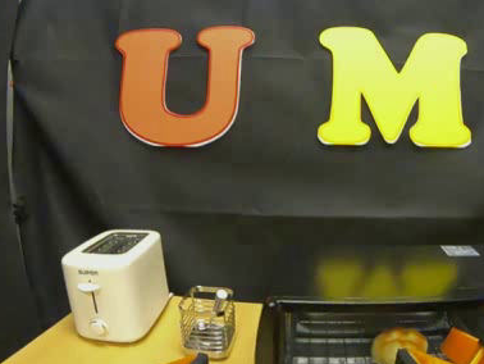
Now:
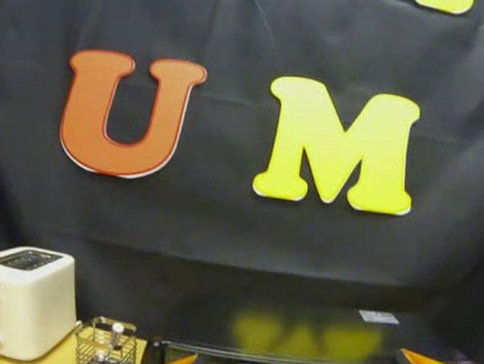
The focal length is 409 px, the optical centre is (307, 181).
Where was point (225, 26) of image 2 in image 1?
out of view
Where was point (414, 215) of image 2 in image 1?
[476, 147]
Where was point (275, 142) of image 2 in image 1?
[333, 91]
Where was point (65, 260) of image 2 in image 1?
[152, 237]
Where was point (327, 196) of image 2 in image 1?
[390, 137]
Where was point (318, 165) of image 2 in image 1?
[377, 109]
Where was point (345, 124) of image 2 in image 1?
[397, 66]
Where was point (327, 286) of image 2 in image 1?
[404, 225]
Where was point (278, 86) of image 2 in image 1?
[326, 37]
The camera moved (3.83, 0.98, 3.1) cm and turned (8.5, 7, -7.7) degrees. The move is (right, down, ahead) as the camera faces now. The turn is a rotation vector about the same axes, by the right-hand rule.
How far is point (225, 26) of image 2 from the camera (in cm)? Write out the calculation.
Same point in image 1: out of view, so can't triangulate
Depth by eye ≈ 83.9 cm
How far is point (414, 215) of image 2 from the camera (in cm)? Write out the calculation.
Same point in image 1: (476, 147)
Lens distortion: too large to triangulate
Depth by eye ≈ 83.7 cm
